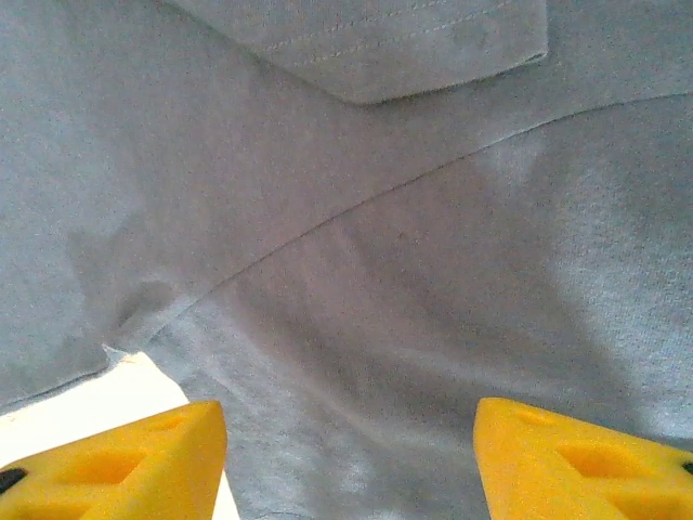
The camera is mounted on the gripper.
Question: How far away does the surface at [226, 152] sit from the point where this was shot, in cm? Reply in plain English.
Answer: The distance from the camera to the surface at [226, 152] is 15.5 centimetres.

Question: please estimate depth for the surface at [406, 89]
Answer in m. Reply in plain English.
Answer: The surface at [406, 89] is at a depth of 0.132 metres.

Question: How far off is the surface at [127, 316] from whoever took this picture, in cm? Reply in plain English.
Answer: In this image, the depth of the surface at [127, 316] is roughly 18.8 centimetres.

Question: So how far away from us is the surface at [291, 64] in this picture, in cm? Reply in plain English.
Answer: Seen from the camera, the surface at [291, 64] lies at a depth of 14.1 centimetres.

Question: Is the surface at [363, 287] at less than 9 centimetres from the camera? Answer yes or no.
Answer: No.

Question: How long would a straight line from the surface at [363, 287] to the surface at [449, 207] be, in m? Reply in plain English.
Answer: distance from the surface at [363, 287] to the surface at [449, 207] is roughly 0.041 metres

